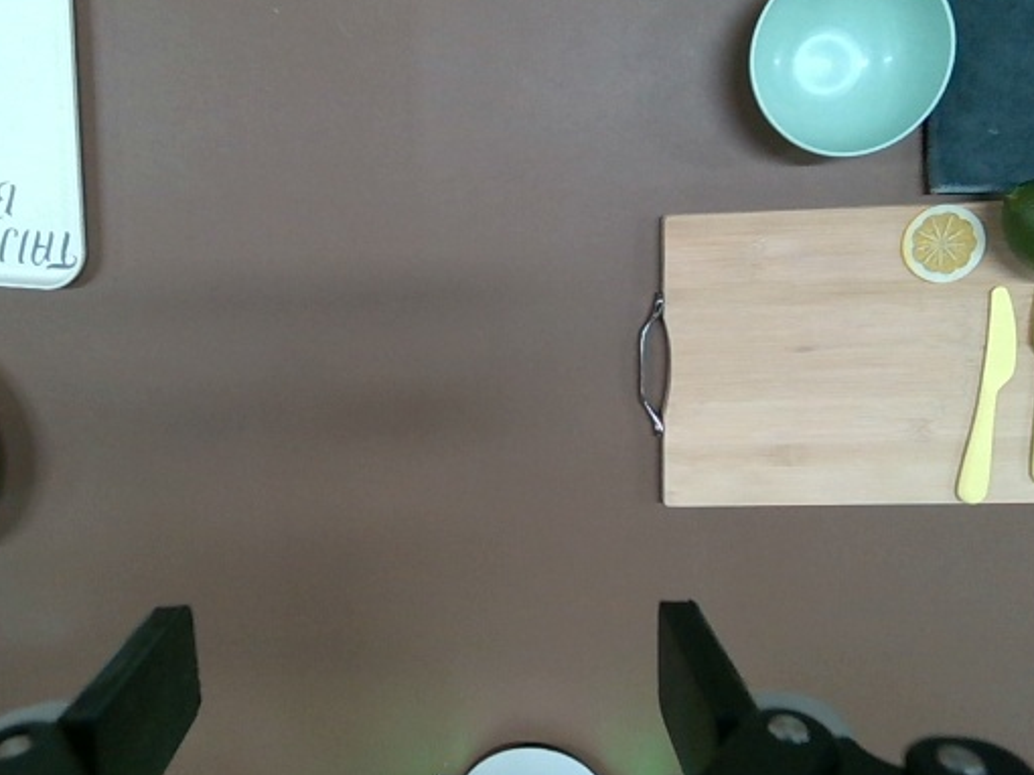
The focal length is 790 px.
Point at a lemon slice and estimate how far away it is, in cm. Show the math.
Position in the image: (943, 246)
Edges: (903, 244), (984, 244)
Apparent span = 984 − 903 = 81 px
Actual span ≈ 5.9 cm
Depth = focal length × actual span ÷ apparent span = 790 × 5.9 ÷ 81 = 57.5 cm
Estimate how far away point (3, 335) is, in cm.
67.1
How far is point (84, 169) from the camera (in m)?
0.634
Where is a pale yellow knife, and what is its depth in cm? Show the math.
Position in the image: (1000, 337)
Edges: (973, 501), (1009, 293)
Apparent span = √((1009 − 973)² + (501 − 293)²) = 211 px
Actual span ≈ 16.6 cm
Depth = focal length × actual span ÷ apparent span = 790 × 16.6 ÷ 211 = 62.2 cm
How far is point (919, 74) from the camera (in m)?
0.537
